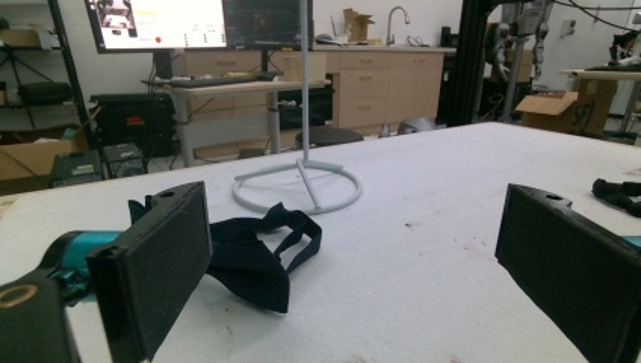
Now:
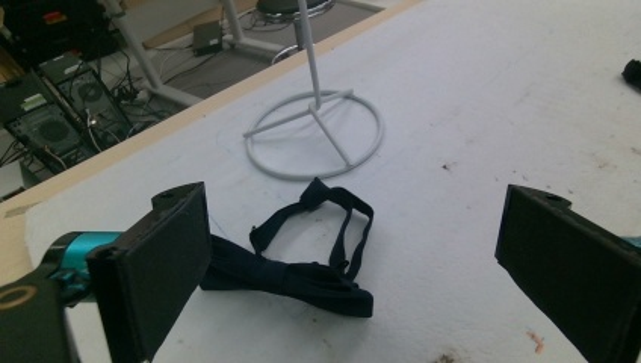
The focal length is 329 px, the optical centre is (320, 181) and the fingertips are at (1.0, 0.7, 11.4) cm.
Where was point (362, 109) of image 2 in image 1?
[346, 181]
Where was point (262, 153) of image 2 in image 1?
[245, 193]
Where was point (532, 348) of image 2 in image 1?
out of view
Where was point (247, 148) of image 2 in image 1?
[233, 187]
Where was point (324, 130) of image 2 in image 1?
[307, 187]
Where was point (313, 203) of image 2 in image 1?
[270, 225]
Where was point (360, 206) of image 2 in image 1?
[310, 226]
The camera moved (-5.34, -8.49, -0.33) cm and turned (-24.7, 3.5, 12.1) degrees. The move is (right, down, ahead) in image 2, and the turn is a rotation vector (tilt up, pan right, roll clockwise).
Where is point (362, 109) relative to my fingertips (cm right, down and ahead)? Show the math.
In image 1: (346, 181)
Lens distortion: small
With the camera's turn undone = (346, 181) rotated by (24.7, -3.5, -12.1) degrees = (311, 27)
Disparity in y = 27 − 109 = -82 px
Pixels from centre = 27 − 181 = -154 px
Depth = (focal length × move down − pixels from centre × move ahead) ÷ disparity = (329 × (-8.49) − (-154) × (-0.33)) ÷ (-82) = (-2793.21 − 50.82) ÷ (-82) = -2844.03 ÷ (-82) = 34.7 cm
Right of the camera = (x − centre x) × depth ÷ focal length = (362 − 320) × 34.7 ÷ 329 = 4.4 cm
Down from the camera = (y − centre y) × depth ÷ focal length = (109 − 181) × 34.7 ÷ 329 = -7.6 cm
From the fingertips = (right, down, depth) − fingertips = (4.4, -7.6, 34.7) − (1.0, 0.7, 11.4) = (3.4, -8.3, 23.3) cm
Between the fingers? no
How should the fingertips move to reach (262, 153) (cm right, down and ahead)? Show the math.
In image 1: (245, 193)
Lens distortion: small
With the camera's turn undone = (245, 193) rotated by (24.7, -3.5, -12.1) degrees = (206, 64)
Disparity in y = 64 − 153 = -89 px
Pixels from centre = 64 − 181 = -117 px
Depth = (focal length × move down − pixels from centre × move ahead) ÷ disparity = (329 × (-8.49) − (-117) × (-0.33)) ÷ (-89) = (-2793.21 − 38.61) ÷ (-89) = -2831.82 ÷ (-89) = 31.8 cm
Right of the camera = (x − centre x) × depth ÷ focal length = (262 − 320) × 31.8 ÷ 329 = -5.6 cm
Down from the camera = (y − centre y) × depth ÷ focal length = (153 − 181) × 31.8 ÷ 329 = -2.7 cm
From the fingertips = (right, down, depth) − fingertips = (-5.6, -2.7, 31.8) − (1.0, 0.7, 11.4) = (-6.6, -3.4, 20.4) cm
Between the fingers? no
